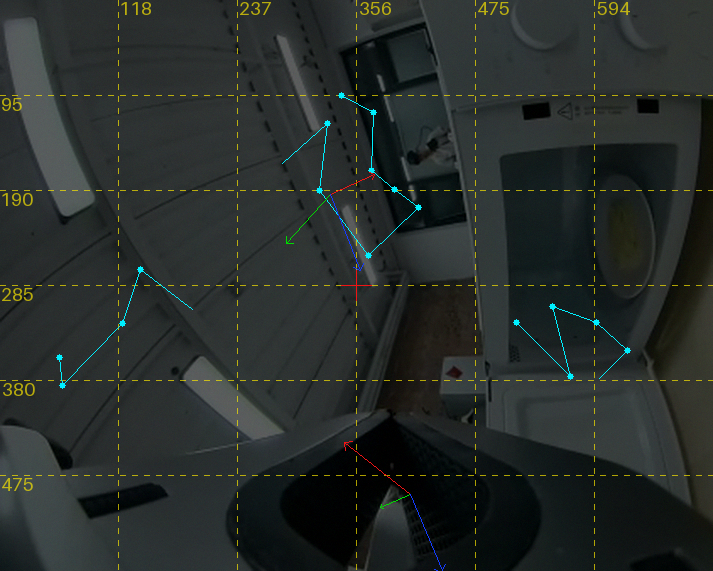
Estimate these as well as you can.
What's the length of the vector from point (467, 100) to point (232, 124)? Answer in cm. Approximately 265.3 cm.
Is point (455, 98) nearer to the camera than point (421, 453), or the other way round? Should be point (421, 453).
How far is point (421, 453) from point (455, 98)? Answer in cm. Somewhere around 20.9 cm.
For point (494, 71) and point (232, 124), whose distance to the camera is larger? That's point (232, 124).
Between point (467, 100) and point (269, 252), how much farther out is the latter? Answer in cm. Point (269, 252) is farther by 230.2 cm.
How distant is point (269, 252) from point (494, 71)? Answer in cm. Close to 251.0 cm.
